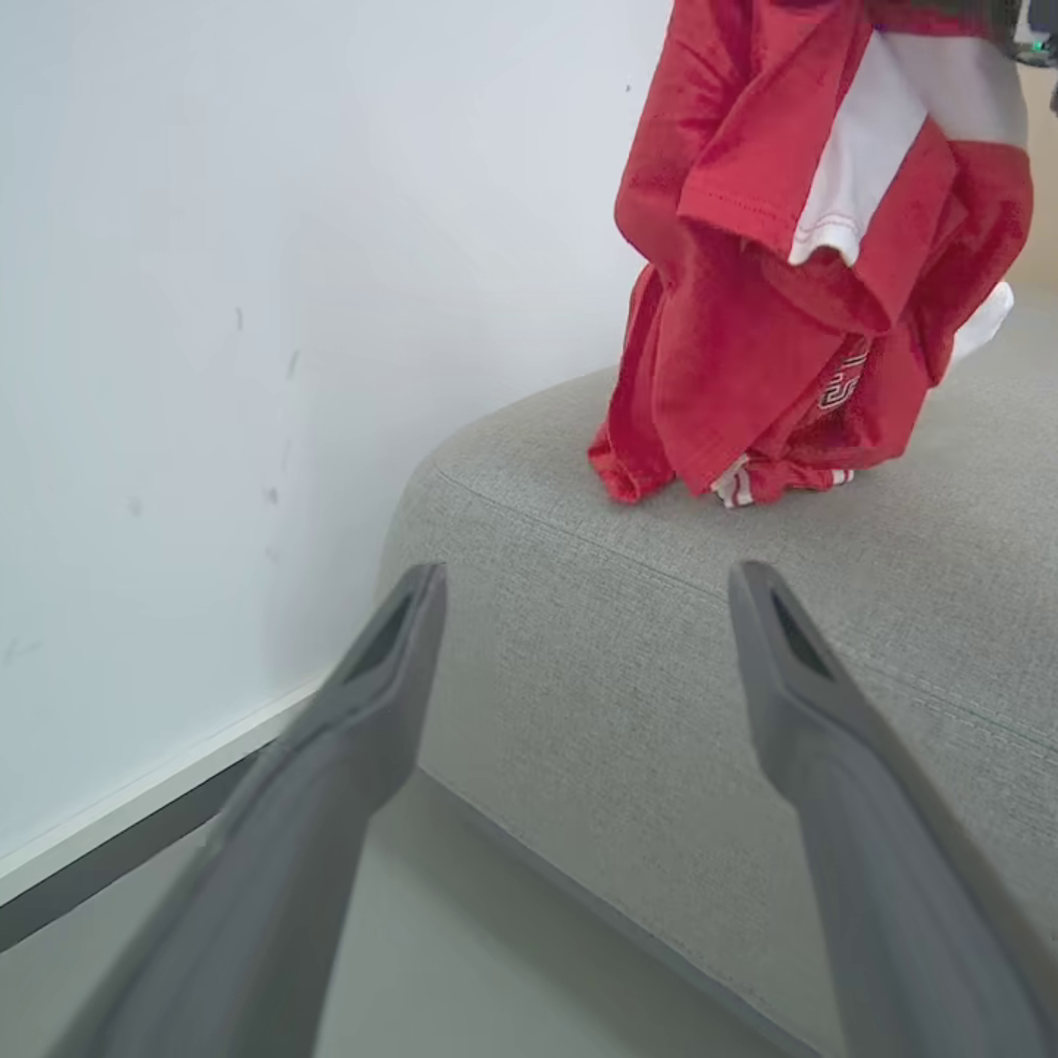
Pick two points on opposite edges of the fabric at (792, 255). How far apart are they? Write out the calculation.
Real size ~ 16.3 cm
Edge pixels: (626, 237), (1000, 278)
Apparent size = sqrt((1000 - 626)**2 + (278 - 237)**2) = 376 px
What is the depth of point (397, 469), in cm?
62.7
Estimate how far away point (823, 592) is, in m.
0.342
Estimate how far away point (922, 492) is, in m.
0.398
